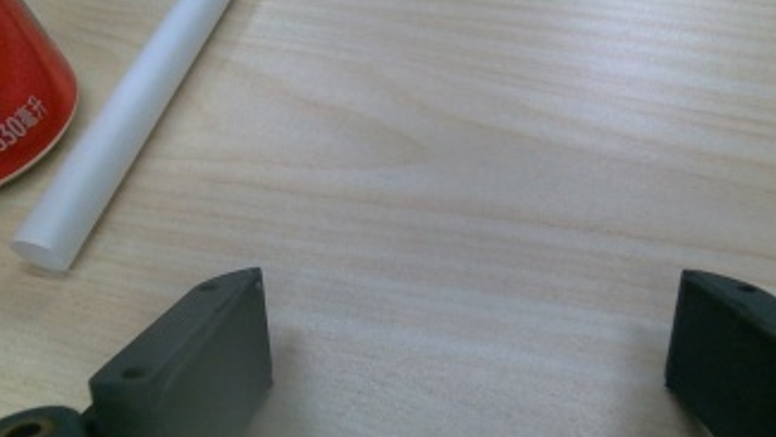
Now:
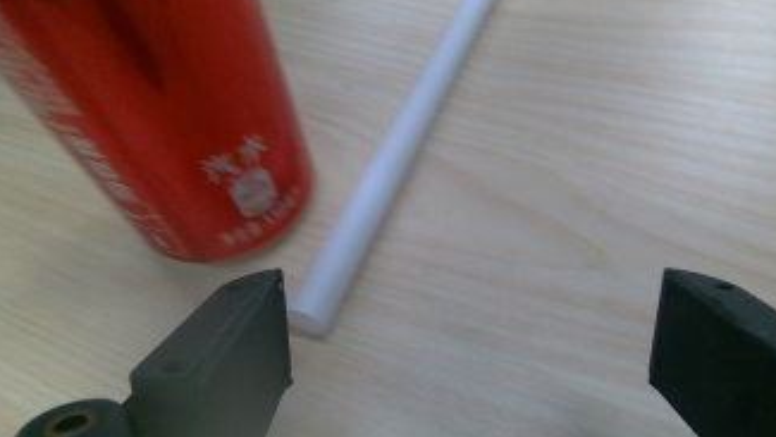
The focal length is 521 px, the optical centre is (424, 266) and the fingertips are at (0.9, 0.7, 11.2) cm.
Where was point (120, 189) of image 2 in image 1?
out of view
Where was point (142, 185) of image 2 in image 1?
out of view
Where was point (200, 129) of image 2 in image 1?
out of view
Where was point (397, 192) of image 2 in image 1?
[170, 101]
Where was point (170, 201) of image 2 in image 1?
out of view
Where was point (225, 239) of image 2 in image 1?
out of view
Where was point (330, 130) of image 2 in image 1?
[105, 43]
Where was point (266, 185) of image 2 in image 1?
out of view
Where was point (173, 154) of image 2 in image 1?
out of view
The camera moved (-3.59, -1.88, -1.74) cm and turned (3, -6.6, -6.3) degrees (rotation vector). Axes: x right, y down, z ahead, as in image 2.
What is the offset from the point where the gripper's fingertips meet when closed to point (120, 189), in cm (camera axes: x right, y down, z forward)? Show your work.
Same point in image 1: out of view, so can't triangulate
Depth by eye ≈ 12.4 cm
Right of the camera = (x − centre x) × depth / focal length = (120 − 424) × 12.4 / 521 = -7.2 cm
Down from the camera = (y − centre y) × depth / focal length = (189 − 266) × 12.4 / 521 = -1.8 cm
Offset = (right, down, depth) − fingertips = (-7.2, -1.8, 12.4) − (0.9, 0.7, 11.2) = (-8.1, -2.5, 1.2) cm
Would closing now pinch that exact spot? no
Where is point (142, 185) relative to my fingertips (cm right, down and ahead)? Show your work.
Same point in image 1: out of view, so can't triangulate
Depth by eye ≈ 12.2 cm
Right of the camera = (x − centre x) × depth / focal length = (142 − 424) × 12.2 / 521 = -6.6 cm
Down from the camera = (y − centre y) × depth / focal length = (185 − 266) × 12.2 / 521 = -1.9 cm
Offset = (right, down, depth) − fingertips = (-6.6, -1.9, 12.2) − (0.9, 0.7, 11.2) = (-7.5, -2.6, 1.0) cm
Would closing now pinch that exact spot? no
